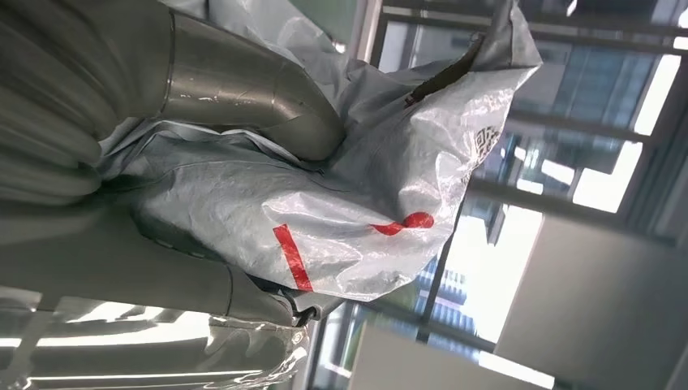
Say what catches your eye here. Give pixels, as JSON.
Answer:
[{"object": "bag", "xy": [324, 218]}]

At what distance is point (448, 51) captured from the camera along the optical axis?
258.1 centimetres

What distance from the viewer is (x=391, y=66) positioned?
8.990ft
